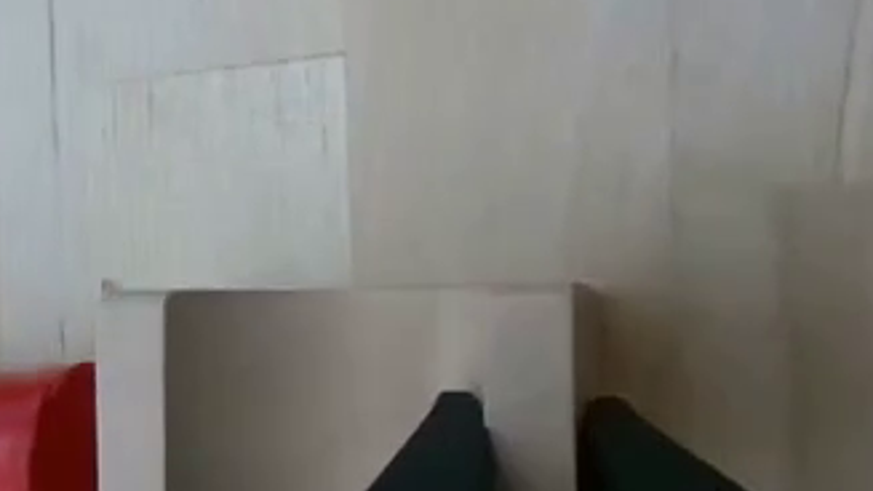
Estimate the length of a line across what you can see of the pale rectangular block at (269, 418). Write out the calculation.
Real span ≈ 5.7 cm
Edge pixels: (100, 418), (575, 418)
Apparent span = 575 − 100 = 475 px
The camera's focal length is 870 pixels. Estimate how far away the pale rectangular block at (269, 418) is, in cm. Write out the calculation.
Distance from the camera = focal length × real span ÷ apparent span = 870 × 5.7 ÷ 475 = 10.4 cm
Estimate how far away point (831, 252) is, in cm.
10.6
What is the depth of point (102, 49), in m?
0.134
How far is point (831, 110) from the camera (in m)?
0.105
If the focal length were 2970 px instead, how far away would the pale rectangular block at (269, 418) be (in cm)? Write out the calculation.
Distance from the camera = focal length × real span ÷ apparent span = 2970 × 5.7 ÷ 475 = 35.6 cm
